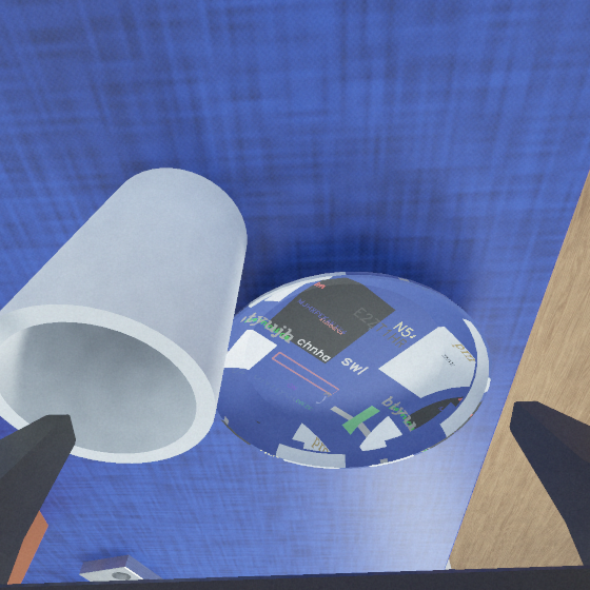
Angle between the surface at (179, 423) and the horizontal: 89 degrees
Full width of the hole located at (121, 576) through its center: 17 millimeters
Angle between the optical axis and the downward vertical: 37 degrees
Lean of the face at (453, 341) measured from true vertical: 53 degrees
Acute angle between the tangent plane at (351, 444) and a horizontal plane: 43 degrees
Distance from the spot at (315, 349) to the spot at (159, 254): 110 millimeters
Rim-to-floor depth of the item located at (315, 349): 17 millimeters
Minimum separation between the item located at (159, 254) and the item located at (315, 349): 6 millimeters
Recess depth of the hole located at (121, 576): 4 millimeters
